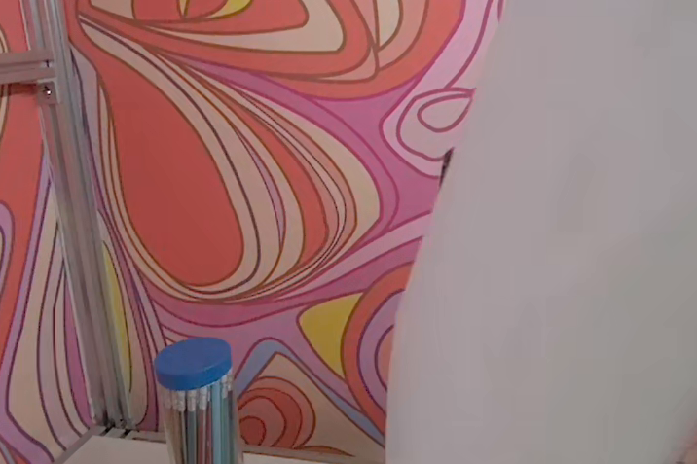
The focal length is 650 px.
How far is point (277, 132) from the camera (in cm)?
76.2
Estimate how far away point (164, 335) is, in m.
0.891
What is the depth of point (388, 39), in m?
0.700
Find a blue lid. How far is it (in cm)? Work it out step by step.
Pixel: (192, 361)
Edge pixels: (155, 371), (231, 355)
Size in the image = √((231 - 155)² + (371 - 355)²) = 78 px
Physical size ≈ 6.8 cm
Depth = focal length · physical size / size in the image = 650 · 6.8 / 78 = 56.7 cm
